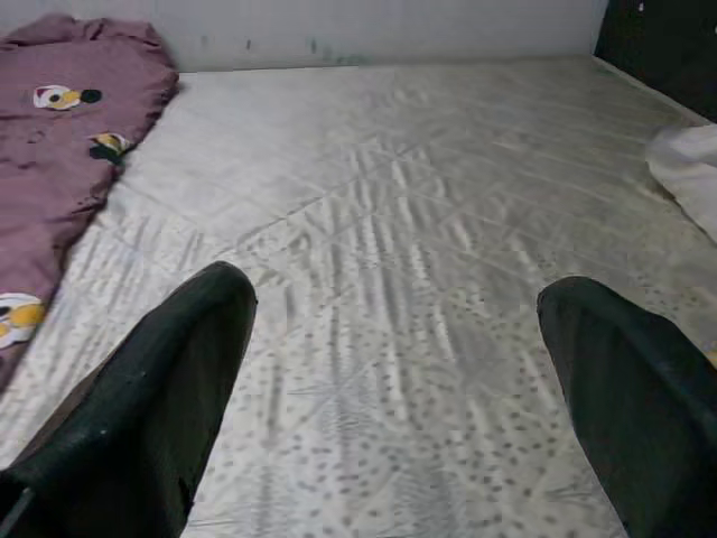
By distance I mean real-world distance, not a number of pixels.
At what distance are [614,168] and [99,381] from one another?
0.951m

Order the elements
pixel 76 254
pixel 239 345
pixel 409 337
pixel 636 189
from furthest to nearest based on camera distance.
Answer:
1. pixel 636 189
2. pixel 76 254
3. pixel 409 337
4. pixel 239 345

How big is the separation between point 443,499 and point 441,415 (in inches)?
3.17

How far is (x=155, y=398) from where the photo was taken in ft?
0.205

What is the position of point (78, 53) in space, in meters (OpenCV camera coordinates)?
(-0.699, -0.528, 1.139)

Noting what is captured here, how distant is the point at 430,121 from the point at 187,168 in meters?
0.522

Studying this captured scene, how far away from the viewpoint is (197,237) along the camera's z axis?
0.691m

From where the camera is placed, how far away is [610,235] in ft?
2.242

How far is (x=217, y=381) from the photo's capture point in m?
0.084

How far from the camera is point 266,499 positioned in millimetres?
394

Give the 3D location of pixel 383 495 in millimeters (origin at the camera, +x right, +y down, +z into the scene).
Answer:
(21, 198, 392)

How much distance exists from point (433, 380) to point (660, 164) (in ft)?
1.837

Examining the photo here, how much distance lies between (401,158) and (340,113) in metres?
0.255

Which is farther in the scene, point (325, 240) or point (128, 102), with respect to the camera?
point (128, 102)

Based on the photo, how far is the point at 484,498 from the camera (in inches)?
15.35

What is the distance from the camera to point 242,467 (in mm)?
415

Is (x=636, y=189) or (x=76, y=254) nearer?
(x=76, y=254)

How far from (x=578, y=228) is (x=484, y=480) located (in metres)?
0.446

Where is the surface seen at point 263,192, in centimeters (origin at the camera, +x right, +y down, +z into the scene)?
(-16.4, -12.5, 78.8)

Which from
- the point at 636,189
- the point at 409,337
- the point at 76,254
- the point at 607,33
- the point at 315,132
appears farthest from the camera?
the point at 607,33

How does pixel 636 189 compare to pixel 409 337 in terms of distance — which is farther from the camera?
pixel 636 189

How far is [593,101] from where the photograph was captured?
1.095 m

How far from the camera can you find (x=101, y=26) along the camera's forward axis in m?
1.194
